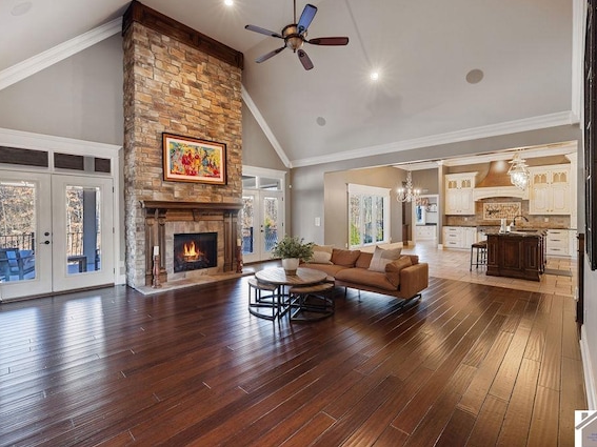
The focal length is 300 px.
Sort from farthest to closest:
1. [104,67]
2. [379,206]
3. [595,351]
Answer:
[379,206] > [104,67] > [595,351]

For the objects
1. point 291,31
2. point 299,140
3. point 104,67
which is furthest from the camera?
point 299,140

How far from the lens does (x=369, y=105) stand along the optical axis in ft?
21.4

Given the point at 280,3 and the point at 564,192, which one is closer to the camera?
the point at 280,3

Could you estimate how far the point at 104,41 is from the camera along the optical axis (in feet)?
18.3

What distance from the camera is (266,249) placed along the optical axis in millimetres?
8966

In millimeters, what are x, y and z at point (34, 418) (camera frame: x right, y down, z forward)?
(-1820, 1341, 2012)

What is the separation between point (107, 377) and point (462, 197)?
12.0 metres

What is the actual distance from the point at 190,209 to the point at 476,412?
5609mm

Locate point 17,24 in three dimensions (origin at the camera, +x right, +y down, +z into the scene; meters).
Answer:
(-3.59, -2.54, 3.72)

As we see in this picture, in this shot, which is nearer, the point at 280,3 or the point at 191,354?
the point at 191,354

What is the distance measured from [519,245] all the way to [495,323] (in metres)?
3.53

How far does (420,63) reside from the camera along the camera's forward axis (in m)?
5.40

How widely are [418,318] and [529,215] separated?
29.2 ft

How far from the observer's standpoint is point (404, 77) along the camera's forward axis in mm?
5711

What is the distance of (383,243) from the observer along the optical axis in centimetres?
1199

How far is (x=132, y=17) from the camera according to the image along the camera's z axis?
529 centimetres

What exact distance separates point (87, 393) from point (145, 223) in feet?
12.5

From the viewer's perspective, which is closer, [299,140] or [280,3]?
[280,3]

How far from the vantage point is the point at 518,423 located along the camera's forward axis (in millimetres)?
2097

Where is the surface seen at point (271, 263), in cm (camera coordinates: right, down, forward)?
(-79, 113, 859)

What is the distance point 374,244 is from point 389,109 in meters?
5.94

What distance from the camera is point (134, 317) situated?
404 cm
